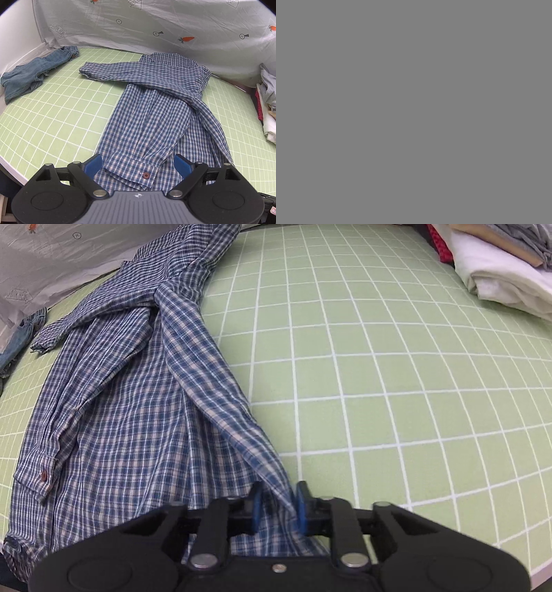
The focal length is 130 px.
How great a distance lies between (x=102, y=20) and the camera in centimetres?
47.4

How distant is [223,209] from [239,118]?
53.7 centimetres

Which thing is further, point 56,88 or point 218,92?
point 218,92

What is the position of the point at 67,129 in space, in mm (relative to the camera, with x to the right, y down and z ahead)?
(-185, 13, 297)

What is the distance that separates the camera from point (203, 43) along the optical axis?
44.2 centimetres

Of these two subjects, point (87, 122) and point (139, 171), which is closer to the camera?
point (139, 171)

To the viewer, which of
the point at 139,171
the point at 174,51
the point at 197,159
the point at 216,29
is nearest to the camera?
the point at 139,171

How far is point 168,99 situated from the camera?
0.37 meters

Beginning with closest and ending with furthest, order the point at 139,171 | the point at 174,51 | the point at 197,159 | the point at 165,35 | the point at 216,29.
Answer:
the point at 139,171, the point at 197,159, the point at 216,29, the point at 165,35, the point at 174,51

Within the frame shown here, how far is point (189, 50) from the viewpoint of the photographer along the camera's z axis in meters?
0.50

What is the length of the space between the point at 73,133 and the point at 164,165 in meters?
0.23

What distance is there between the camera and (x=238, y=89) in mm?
565

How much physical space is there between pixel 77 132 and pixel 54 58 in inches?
17.61

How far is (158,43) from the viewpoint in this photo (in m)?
0.53

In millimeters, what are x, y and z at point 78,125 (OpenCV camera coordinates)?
(-156, 2, 309)

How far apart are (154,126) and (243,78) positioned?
2.097 feet

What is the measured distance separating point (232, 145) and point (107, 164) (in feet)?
1.23

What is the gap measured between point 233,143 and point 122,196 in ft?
1.41

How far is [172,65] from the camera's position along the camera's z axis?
493 millimetres

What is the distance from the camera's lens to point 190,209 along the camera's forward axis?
0.05 m

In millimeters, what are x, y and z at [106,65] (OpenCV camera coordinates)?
(-128, -239, 467)

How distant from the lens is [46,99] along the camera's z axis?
348 millimetres
